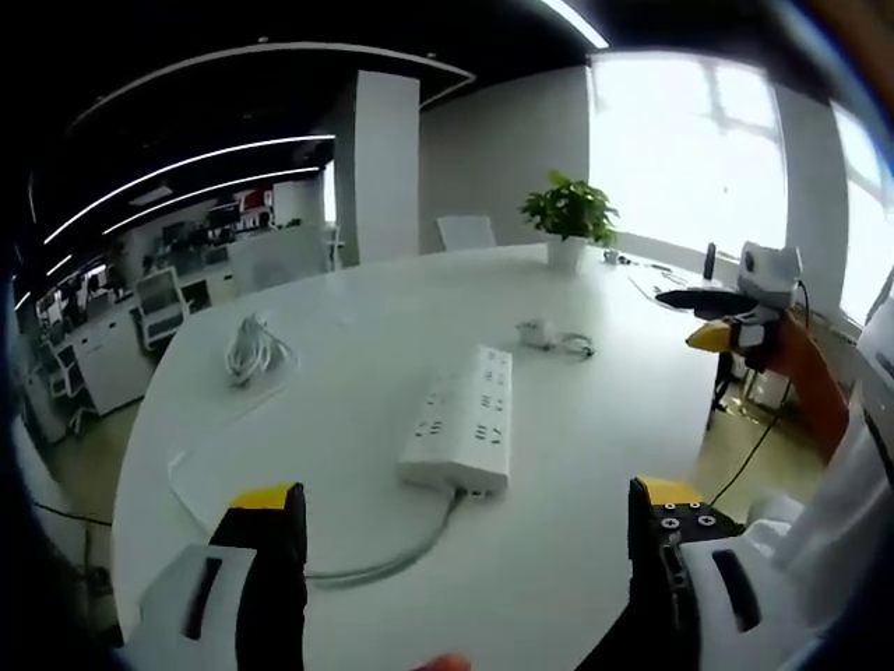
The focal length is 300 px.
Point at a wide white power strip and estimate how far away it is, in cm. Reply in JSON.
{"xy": [457, 446], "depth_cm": 22.9}
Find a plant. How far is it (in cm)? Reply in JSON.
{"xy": [569, 210], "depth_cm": 88.5}
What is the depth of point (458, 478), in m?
0.217
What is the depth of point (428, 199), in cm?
355.3
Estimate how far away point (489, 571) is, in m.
0.159
